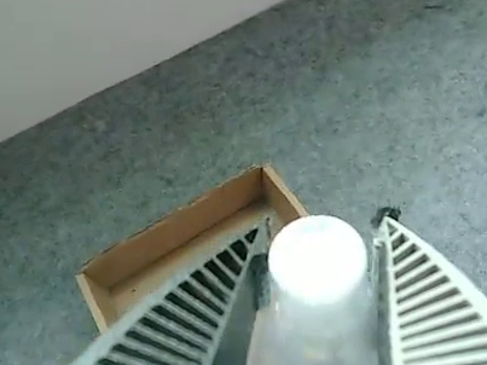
the white cap, width
In m, please.
Approximately 0.022 metres
